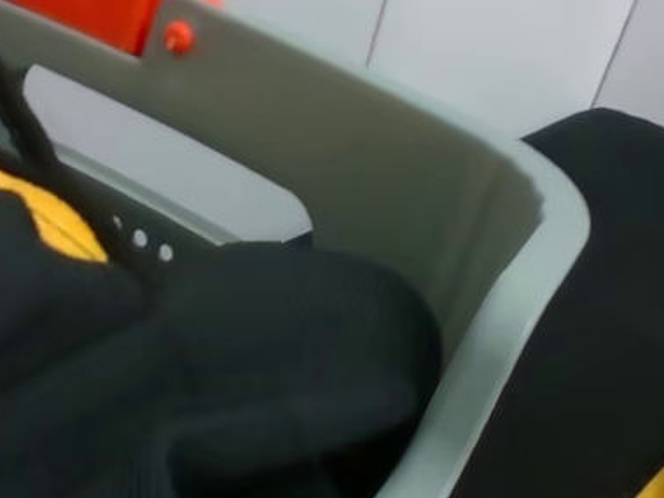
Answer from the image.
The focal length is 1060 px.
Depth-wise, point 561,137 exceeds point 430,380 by 25.4 inches.
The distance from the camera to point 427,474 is 7.3 inches.
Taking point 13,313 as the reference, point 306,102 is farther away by 5.0 inches.
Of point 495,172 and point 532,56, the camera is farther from point 532,56.
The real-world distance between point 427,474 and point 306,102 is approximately 4.6 inches.
